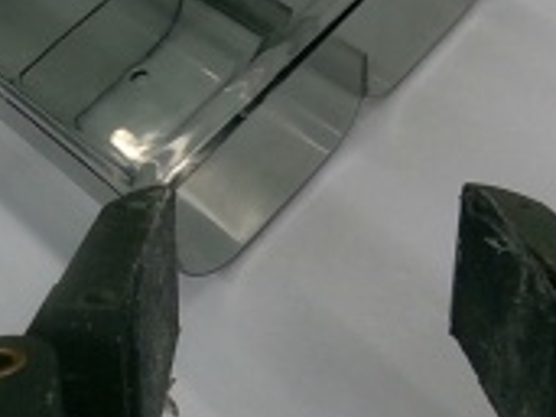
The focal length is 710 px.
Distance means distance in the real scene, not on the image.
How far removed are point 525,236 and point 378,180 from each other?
8.8 centimetres

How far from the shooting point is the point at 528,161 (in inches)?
6.60

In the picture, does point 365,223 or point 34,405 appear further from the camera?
point 365,223

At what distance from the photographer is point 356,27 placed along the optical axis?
0.469ft

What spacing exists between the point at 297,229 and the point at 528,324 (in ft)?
0.295

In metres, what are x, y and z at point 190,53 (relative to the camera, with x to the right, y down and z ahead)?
(-0.024, -0.042, 0.191)

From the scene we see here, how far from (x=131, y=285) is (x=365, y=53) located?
3.80 inches

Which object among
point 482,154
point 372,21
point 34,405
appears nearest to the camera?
point 34,405

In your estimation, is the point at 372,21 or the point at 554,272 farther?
the point at 372,21

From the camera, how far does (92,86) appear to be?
19.0 cm

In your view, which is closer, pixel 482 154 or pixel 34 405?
pixel 34 405

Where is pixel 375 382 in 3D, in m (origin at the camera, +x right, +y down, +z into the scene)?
(0.020, 0.036, 0.147)

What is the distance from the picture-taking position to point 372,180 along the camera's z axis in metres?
0.170

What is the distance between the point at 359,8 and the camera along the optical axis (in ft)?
0.455

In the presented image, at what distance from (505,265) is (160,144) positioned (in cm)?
6.6

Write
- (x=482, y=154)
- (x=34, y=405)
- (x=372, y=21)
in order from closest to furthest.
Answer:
(x=34, y=405) < (x=372, y=21) < (x=482, y=154)

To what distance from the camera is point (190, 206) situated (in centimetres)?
13.2

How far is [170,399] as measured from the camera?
5.93 inches

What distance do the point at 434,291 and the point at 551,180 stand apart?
0.128 feet

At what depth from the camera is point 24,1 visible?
0.685 ft

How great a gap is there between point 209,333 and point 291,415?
25 mm

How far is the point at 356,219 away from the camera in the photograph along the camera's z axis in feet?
0.544

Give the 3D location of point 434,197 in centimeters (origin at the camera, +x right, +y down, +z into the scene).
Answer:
(3.6, -0.3, 16.6)
